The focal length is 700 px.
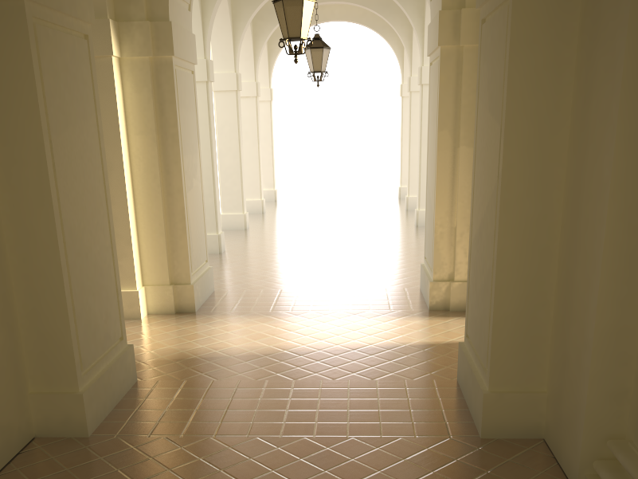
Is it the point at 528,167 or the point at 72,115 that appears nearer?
the point at 528,167

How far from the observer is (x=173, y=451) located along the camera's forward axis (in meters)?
5.75

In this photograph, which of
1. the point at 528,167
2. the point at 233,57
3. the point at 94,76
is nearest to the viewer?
the point at 528,167

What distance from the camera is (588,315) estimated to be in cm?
488

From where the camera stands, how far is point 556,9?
5424 mm

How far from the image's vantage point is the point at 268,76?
26.4 m

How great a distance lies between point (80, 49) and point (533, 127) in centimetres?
403

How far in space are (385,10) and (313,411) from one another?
17.9 meters

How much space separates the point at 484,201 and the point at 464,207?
12.4ft

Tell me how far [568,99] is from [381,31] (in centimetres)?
2145

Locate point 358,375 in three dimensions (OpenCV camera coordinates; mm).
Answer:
(441, 1487, 7553)

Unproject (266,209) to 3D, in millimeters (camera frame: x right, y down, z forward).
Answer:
(-1805, -994, 24444)

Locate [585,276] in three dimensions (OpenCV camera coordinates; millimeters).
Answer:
(1878, 269, 4992)

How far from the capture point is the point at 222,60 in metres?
18.9

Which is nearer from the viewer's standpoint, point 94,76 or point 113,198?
point 94,76

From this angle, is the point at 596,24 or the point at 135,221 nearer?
the point at 596,24

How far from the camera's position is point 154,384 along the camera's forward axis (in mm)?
7409

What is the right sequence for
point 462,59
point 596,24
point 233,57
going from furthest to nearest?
point 233,57 → point 462,59 → point 596,24

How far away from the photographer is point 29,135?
5.74 meters

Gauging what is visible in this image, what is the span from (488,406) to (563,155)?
6.91ft

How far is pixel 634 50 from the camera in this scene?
448cm

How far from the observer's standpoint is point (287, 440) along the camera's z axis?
5926 mm

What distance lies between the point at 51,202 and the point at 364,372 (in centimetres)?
371
